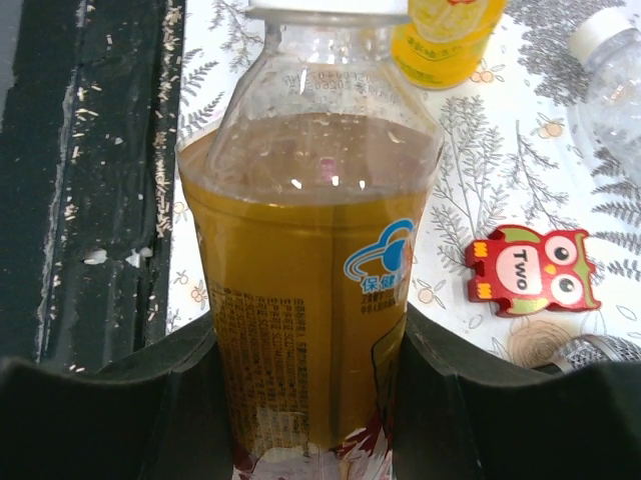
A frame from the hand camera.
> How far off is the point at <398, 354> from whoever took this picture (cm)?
9.9 centimeters
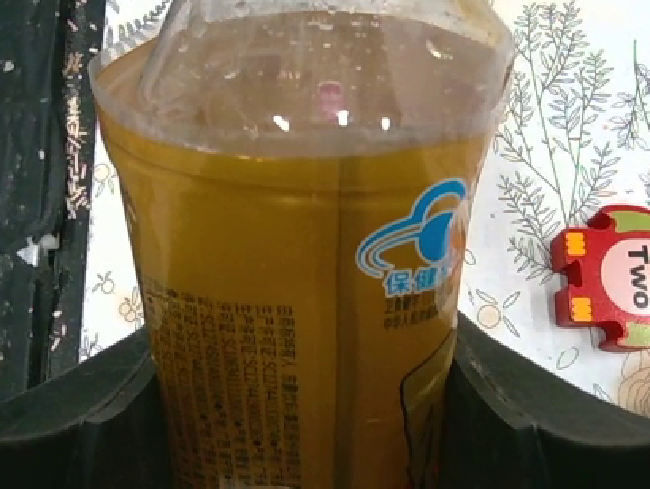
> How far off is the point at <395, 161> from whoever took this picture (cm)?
6.7 centimeters
